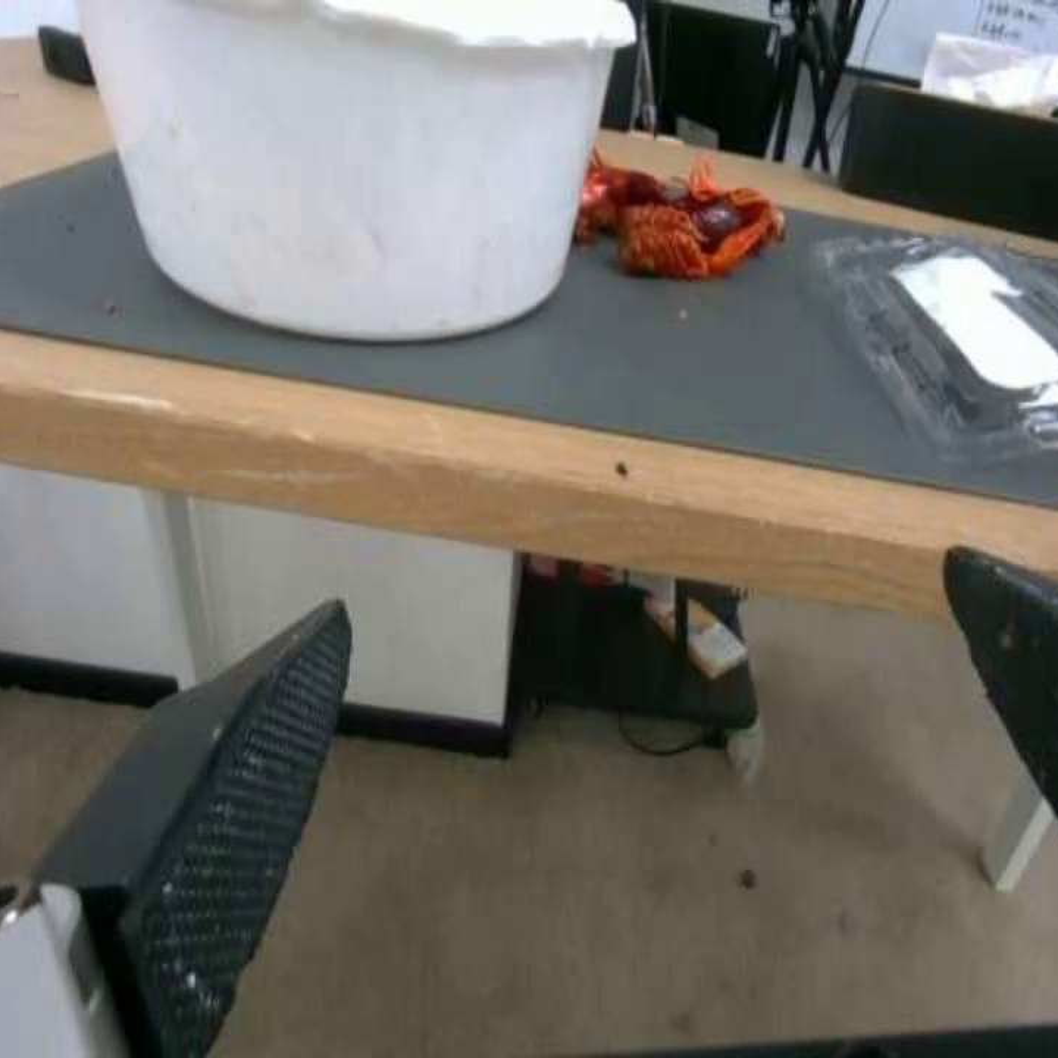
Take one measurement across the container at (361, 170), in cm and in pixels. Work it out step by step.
Physical size ≈ 17.0 cm
Edge pixels: (124, 170), (584, 170)
Size in pixels = 584 - 124 = 460 px
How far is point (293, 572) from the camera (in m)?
1.029
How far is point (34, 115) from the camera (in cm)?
45.9
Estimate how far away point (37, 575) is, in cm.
104.7
